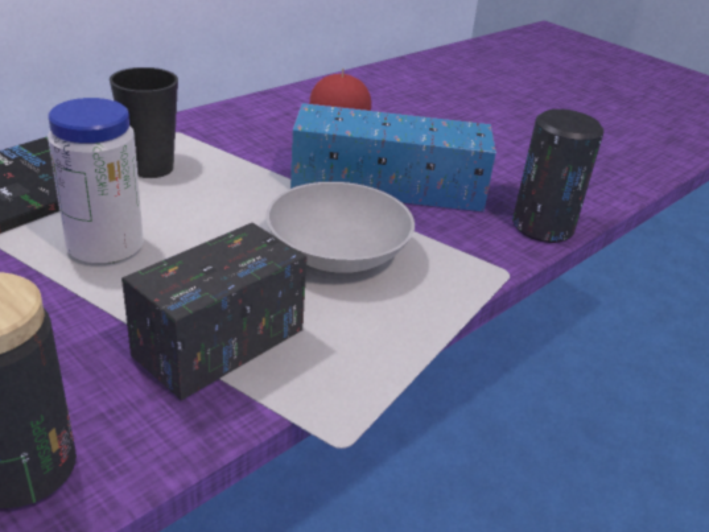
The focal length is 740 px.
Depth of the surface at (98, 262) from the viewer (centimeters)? 65.6 cm
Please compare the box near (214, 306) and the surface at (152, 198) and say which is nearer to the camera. the box near (214, 306)
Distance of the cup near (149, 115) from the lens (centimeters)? 75.2 cm
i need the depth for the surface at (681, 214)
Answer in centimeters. 240.0 cm
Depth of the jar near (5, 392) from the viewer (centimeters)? 40.1 cm
